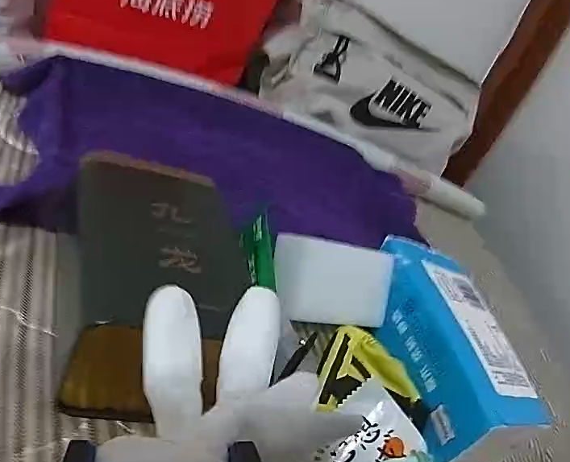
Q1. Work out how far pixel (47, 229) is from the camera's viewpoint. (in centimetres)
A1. About 26.4 centimetres

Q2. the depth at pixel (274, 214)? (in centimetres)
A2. About 39.8 centimetres

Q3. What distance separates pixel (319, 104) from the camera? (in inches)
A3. About 22.9 inches

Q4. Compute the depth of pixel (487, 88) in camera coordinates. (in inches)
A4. About 33.3 inches

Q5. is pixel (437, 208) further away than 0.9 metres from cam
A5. No

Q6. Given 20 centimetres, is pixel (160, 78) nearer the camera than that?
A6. No

